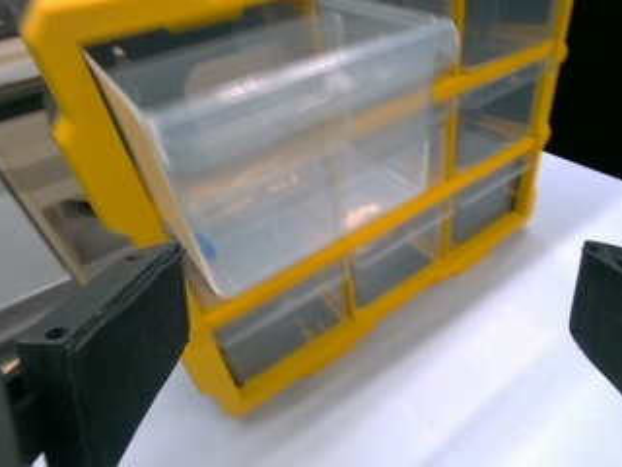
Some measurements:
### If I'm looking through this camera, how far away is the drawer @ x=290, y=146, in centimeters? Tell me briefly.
Around 15.5 centimetres.

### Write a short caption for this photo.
Yellow organizer with clear drawers

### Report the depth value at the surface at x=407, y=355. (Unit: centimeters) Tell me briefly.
About 38.1 centimetres.

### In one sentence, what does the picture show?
A yellow-framed storage unit with clear plastic drawers, the large one pulled open, stands on a white surface between two dark gripper fingers.

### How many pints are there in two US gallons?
16 pints

